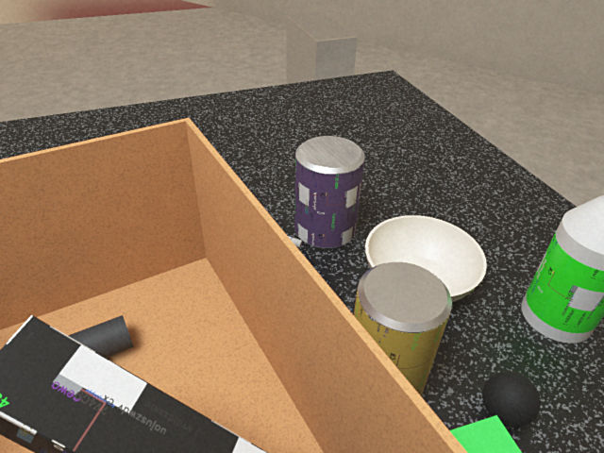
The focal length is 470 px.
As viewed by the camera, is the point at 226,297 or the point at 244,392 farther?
the point at 226,297

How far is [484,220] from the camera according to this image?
587 mm

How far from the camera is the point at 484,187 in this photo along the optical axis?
64.3cm

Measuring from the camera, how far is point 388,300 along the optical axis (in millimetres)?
320

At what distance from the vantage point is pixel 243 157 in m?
0.69

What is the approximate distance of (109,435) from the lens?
20.7cm

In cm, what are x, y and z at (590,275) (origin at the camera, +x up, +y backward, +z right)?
(-4.1, -39.2, 24.2)

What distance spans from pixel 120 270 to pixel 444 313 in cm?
32.0

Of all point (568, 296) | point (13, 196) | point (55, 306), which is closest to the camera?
point (13, 196)

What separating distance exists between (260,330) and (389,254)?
0.604 feet

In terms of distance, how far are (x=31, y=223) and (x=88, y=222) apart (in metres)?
0.04

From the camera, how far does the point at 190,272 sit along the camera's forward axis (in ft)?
1.65

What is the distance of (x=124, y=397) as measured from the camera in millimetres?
219

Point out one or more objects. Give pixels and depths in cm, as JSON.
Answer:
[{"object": "can", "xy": [327, 191], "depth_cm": 48.3}, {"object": "bowl", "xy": [429, 250], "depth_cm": 52.7}, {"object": "ball", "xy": [511, 398], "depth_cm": 35.7}]

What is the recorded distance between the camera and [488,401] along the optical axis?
14.55 inches

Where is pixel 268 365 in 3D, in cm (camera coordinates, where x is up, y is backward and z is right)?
(-12.4, -41.6, -3.0)

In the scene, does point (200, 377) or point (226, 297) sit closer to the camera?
point (200, 377)

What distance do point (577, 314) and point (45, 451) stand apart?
0.42 metres
